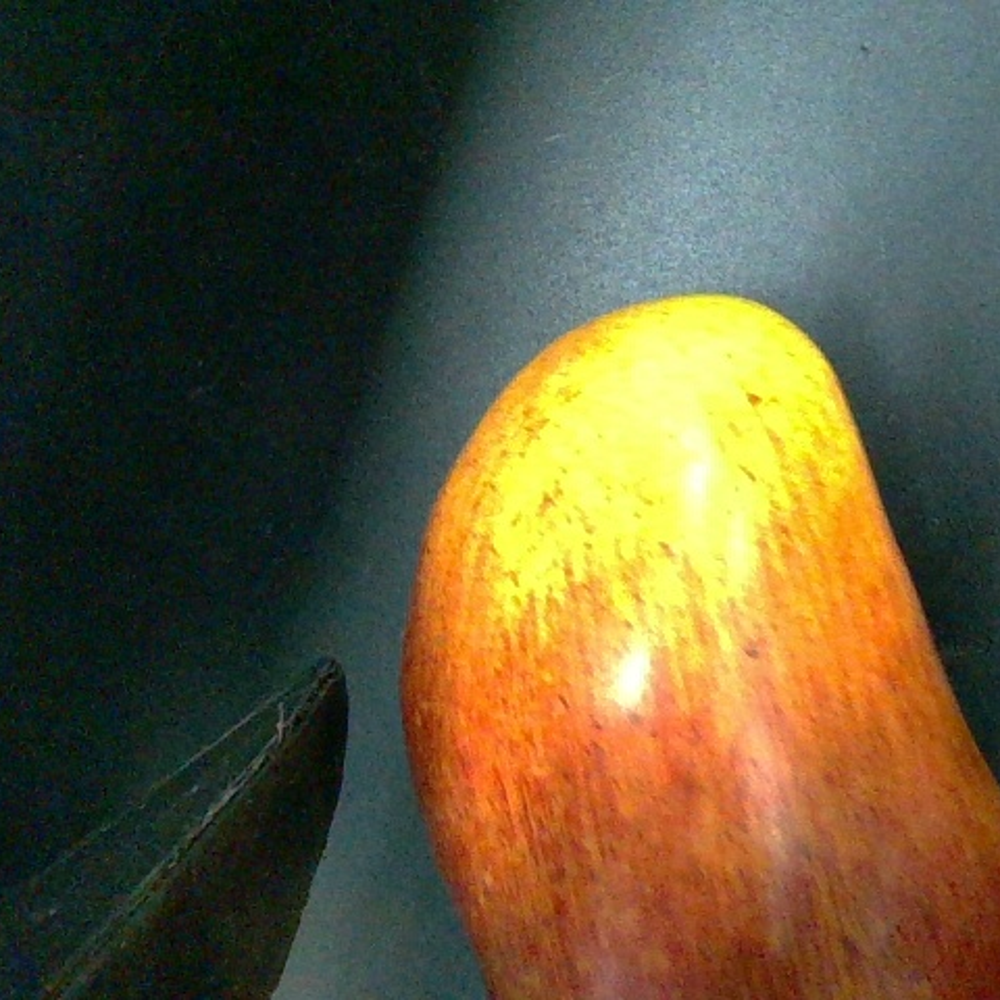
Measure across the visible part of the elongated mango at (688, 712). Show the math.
Actual size ≈ 5.4 cm
Edge pixels: (423, 817), (925, 620)
Size in the image = √((925 - 423)² + (817 - 620)²) = 539 px
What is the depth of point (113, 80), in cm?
13.3
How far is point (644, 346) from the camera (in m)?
0.081
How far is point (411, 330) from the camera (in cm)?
12.8
